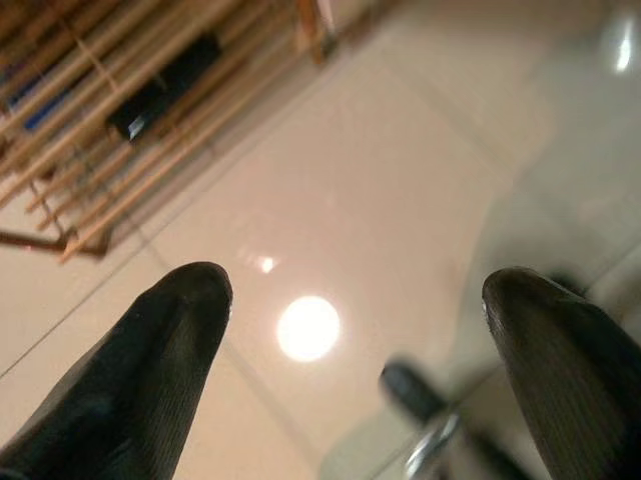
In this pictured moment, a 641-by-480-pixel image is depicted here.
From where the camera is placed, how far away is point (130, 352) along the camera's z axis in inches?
2.46

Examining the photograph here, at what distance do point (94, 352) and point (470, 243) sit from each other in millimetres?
699

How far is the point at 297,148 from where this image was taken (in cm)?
75.3

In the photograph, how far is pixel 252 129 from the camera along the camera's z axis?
0.766 m

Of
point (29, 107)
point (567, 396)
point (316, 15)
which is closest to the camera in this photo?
point (567, 396)

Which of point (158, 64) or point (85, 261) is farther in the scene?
point (85, 261)

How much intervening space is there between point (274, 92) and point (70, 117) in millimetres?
360

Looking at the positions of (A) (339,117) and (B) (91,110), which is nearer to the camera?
(B) (91,110)

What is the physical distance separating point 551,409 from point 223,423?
0.719 m

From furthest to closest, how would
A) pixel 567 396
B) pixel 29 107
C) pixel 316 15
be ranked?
pixel 316 15 → pixel 29 107 → pixel 567 396

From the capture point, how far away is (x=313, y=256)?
722mm

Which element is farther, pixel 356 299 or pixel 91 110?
pixel 356 299

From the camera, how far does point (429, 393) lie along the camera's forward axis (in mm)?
564

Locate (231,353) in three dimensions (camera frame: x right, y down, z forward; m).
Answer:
(-0.165, 0.196, 0.715)

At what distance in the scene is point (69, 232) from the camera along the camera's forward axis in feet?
2.232

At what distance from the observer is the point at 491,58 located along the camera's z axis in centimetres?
83.6

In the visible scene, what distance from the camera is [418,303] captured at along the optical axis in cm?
68.4

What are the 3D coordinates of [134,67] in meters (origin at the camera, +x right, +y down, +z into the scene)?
(-0.248, -0.229, 0.521)

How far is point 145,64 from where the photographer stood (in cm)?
49.5

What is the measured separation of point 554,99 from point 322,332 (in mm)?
682

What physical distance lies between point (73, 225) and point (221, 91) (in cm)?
34.8

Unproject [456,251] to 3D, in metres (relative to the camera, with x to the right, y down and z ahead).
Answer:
(0.225, 0.015, 0.697)

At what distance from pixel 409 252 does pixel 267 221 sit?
0.259 meters
